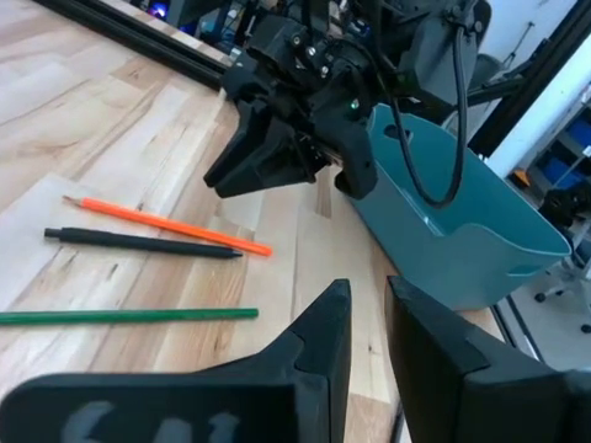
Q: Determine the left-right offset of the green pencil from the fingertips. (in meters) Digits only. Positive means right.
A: -0.178
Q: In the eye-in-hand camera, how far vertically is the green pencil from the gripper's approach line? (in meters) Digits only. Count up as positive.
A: -0.075
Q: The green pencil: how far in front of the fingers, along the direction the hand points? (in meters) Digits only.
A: 0.101
